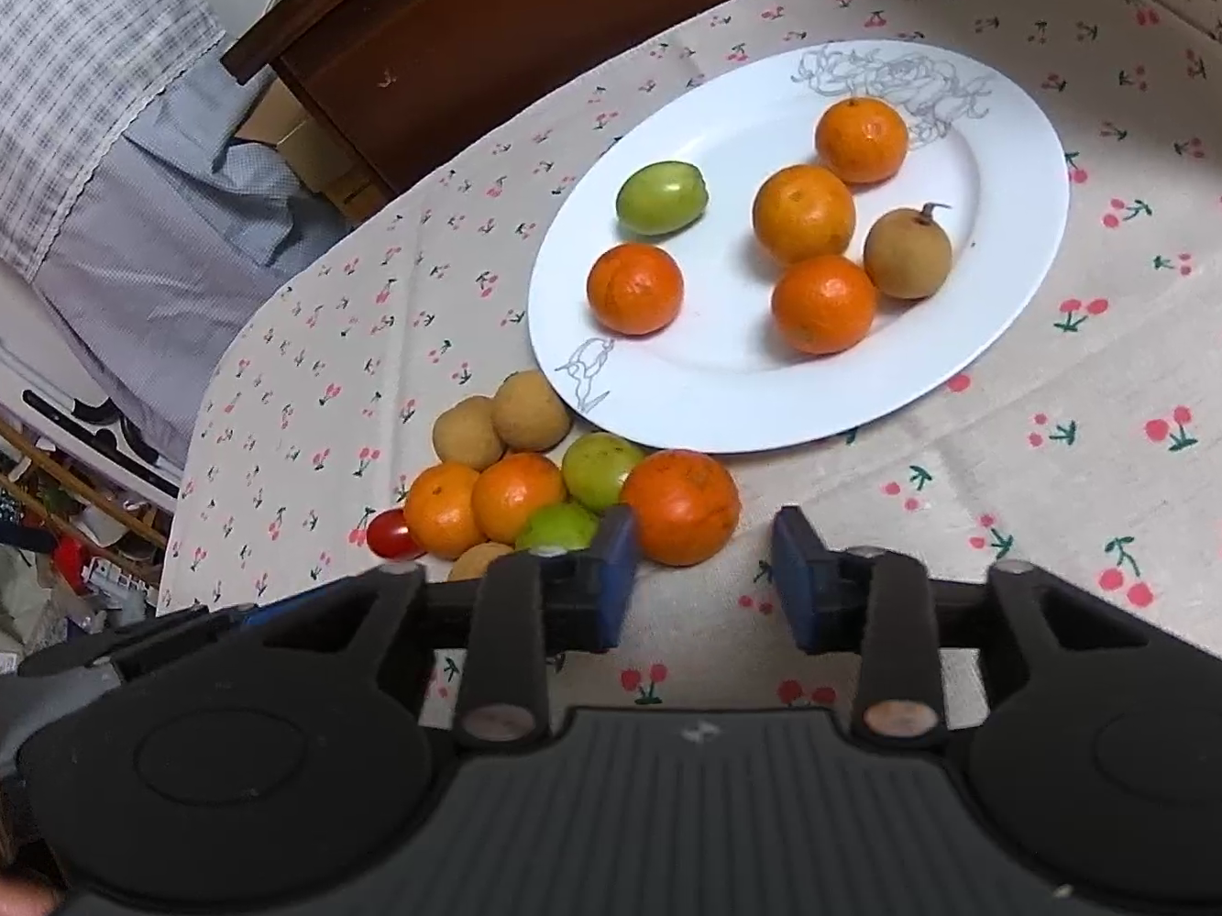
> Pick the item nearer the photo's right edge: the green fruit at (664, 197) or the cherry tomato at (389, 536)?
1: the cherry tomato
2: the green fruit
2: the green fruit
> To drag the cherry tomato at (389, 536) away from the orange at (685, 495), should I pull it leftward in the picture?
1: no
2: yes
2: yes
